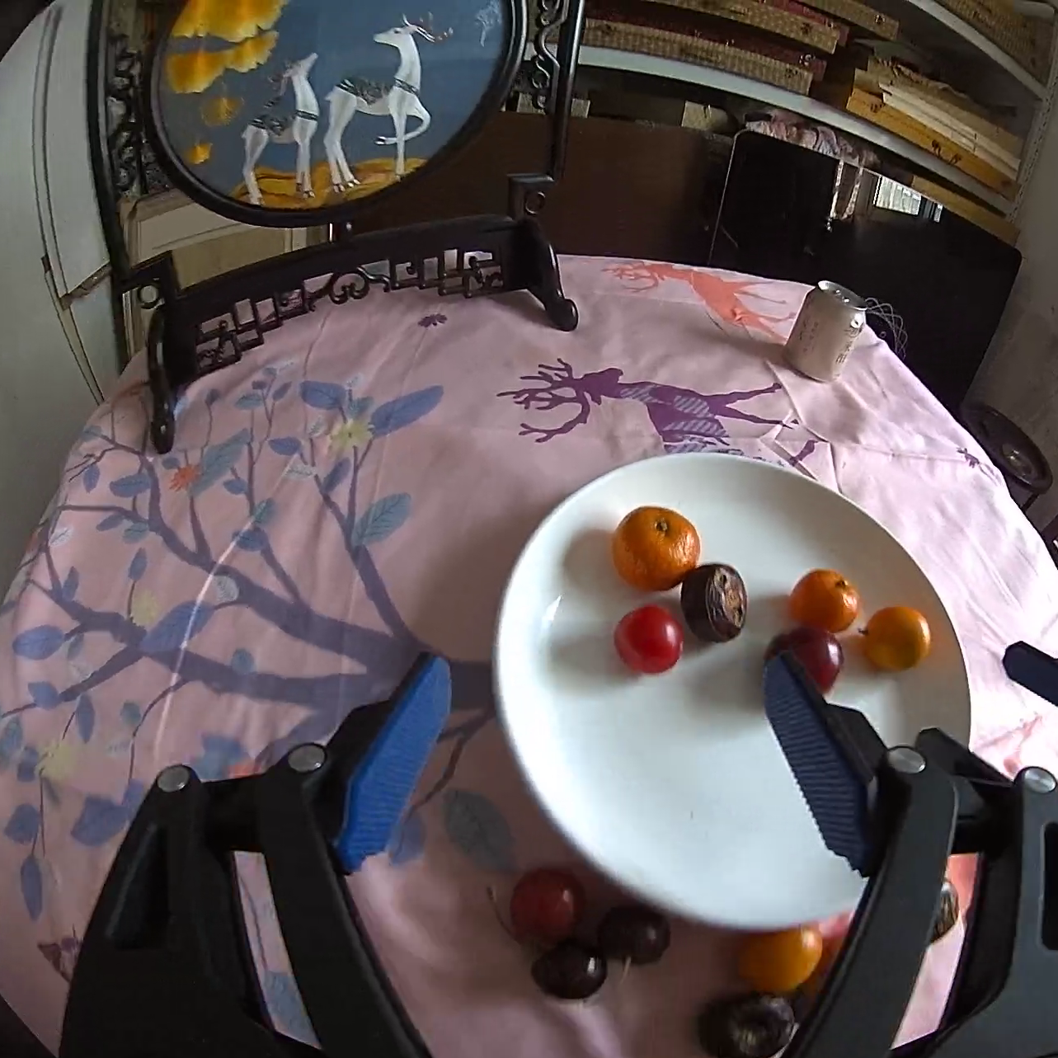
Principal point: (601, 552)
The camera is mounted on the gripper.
<question>in camera coordinates (x right, y down, z forward), what is the position of the red cherry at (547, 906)? use cm.</question>
<answer>(-2.1, 14.0, 14.6)</answer>
